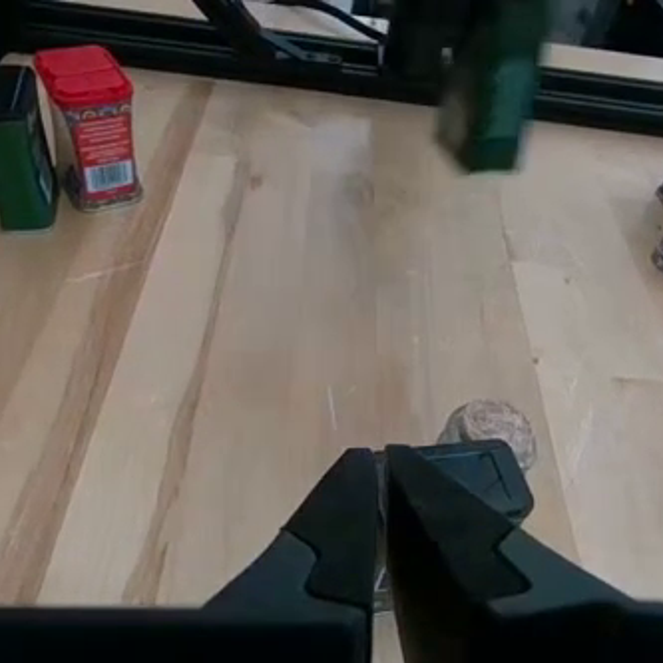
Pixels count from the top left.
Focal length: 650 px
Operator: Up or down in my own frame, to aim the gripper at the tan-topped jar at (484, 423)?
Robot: Down
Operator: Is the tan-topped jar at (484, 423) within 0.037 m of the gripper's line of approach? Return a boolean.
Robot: False
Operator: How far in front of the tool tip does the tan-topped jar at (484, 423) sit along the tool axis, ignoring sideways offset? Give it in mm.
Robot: 149 mm
